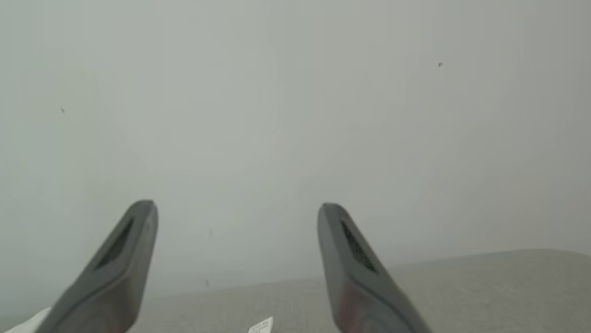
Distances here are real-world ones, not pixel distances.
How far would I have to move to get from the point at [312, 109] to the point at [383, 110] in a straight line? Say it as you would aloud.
Ten centimetres.

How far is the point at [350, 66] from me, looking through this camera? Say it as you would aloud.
Sixty centimetres.

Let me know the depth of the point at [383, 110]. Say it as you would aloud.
Sixty-two centimetres.

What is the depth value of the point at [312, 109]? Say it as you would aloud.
Sixty-two centimetres.

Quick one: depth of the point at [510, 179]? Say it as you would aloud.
Sixty-four centimetres.

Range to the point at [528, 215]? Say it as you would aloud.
Sixty-five centimetres.

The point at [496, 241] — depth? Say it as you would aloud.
Sixty-six centimetres.

